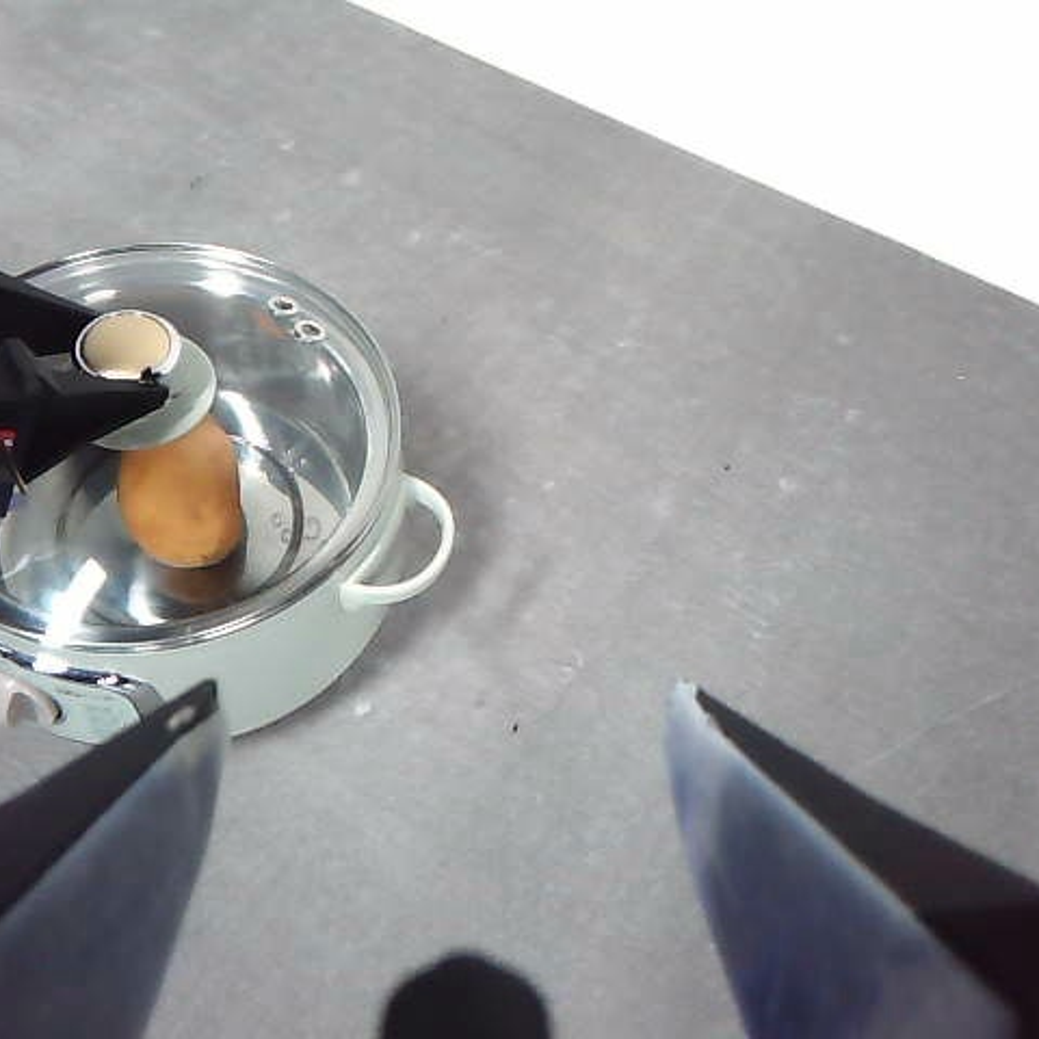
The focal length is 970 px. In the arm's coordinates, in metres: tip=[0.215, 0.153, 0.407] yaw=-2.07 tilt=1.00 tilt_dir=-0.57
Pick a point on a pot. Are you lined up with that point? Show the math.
Pot: at (306, 650)
Spot straight below the gripper: below the picture
Gap right in the picture ≈ -0.033 m
Gap up in the picture ≈ 0.163 m
Picture right, in the arm's axes = (cos(yaw), sin(yaw)) = (cos(-2.07), sin(-2.07)) = (-0.479, -0.878)
Picture up, in the arm's axes = (-sin(yaw), cos(yaw)) = (0.878, -0.479)
Move = gap right · picture right + gap up · picture up = -0.033 · (-0.479, -0.878) + 0.163 · (0.878, -0.479) = (0.159, -0.049) m
Target = tip + move = (0.215, 0.153) + (0.159, -0.049) = (0.374, 0.104) m
Length of the move = √(0.159² + (-0.049)²) = 0.166 m
Lined up (within 0.02 m)? 0.166 ≥ 0.02, so no
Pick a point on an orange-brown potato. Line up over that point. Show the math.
Orange-brown potato: at (187, 498)
Spot straight below the gripper: below the picture
Gap right in the picture ≈ -0.099 m
Gap up in the picture ≈ 0.233 m
Picture right, in the arm's axes = (cos(yaw), sin(yaw)) = (cos(-2.07), sin(-2.07)) = (-0.479, -0.878)
Picture up, in the arm's axes = (-sin(yaw), cos(yaw)) = (0.878, -0.479)
Move = gap right · picture right + gap up · picture up = -0.099 · (-0.479, -0.878) + 0.233 · (0.878, -0.479) = (0.252, -0.025) m
Target = tip + move = (0.215, 0.153) + (0.252, -0.025) = (0.467, 0.128) m
Length of the move = √(0.252² + (-0.025)²) = 0.253 m
Lined up already (within 0.02 m)? 0.253 ≥ 0.02, so no
